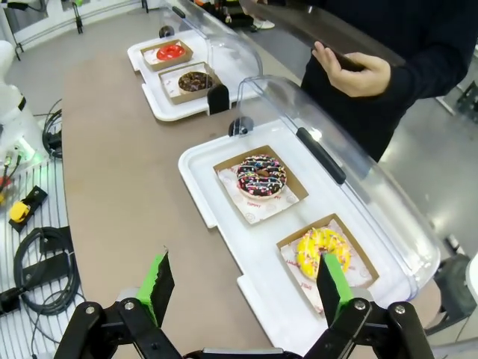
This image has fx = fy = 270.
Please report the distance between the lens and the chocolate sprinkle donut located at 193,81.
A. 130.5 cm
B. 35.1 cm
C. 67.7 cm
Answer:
C
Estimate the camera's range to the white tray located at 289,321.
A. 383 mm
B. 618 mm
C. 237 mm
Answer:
A
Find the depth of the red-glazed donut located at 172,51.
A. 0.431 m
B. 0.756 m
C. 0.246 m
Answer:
B
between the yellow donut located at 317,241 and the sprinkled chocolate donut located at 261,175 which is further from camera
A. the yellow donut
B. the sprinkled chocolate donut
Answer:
B
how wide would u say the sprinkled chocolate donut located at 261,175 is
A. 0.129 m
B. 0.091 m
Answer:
B
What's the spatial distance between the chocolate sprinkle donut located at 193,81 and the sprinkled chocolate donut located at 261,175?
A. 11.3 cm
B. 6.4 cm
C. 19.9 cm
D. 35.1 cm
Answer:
D
